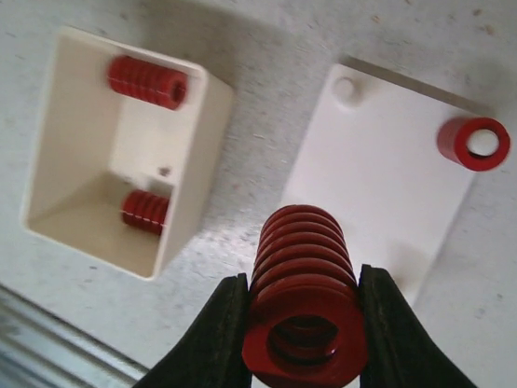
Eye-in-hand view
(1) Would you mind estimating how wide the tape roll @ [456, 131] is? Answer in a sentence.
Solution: Measured across, the tape roll @ [456, 131] comes to 0.029 meters.
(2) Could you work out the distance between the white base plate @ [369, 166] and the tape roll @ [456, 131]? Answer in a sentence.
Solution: In the real scene, the white base plate @ [369, 166] and the tape roll @ [456, 131] are separated by 0.079 meters, point to point.
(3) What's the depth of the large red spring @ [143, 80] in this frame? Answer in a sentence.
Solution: The estimated depth of the large red spring @ [143, 80] from the camera is 0.263 meters.
